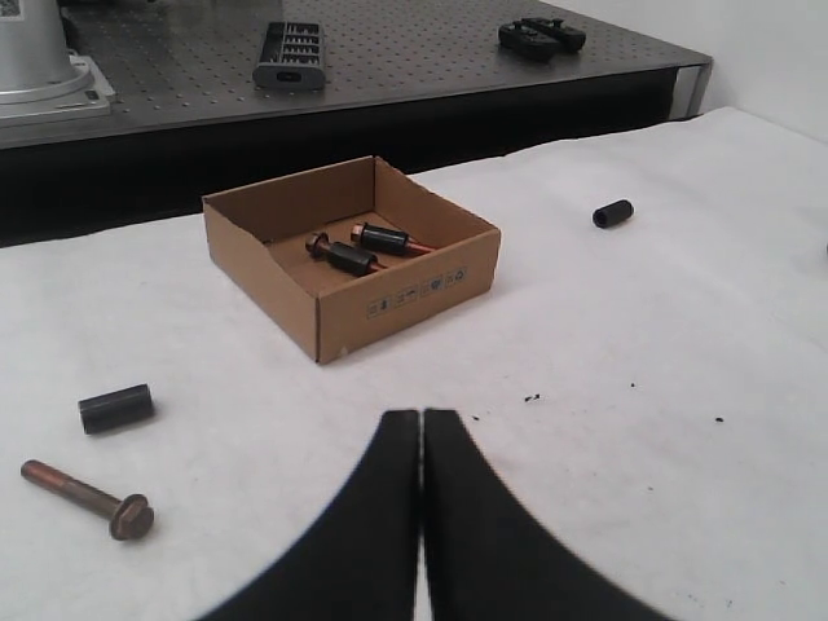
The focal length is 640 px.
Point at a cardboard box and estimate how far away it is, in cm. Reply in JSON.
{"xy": [401, 291], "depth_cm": 39.8}
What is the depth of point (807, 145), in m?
0.75
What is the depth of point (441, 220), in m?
0.48
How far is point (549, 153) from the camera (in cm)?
67.8
